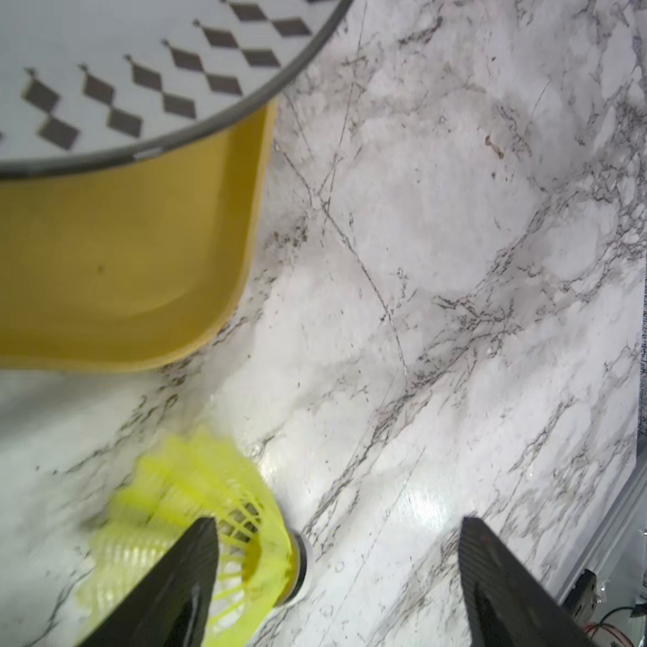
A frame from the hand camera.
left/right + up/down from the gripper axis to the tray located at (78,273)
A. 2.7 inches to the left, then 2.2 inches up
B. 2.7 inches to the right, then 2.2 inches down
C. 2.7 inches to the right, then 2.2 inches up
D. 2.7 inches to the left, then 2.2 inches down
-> A
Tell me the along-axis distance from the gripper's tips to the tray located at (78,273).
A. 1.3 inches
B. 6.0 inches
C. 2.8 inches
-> A
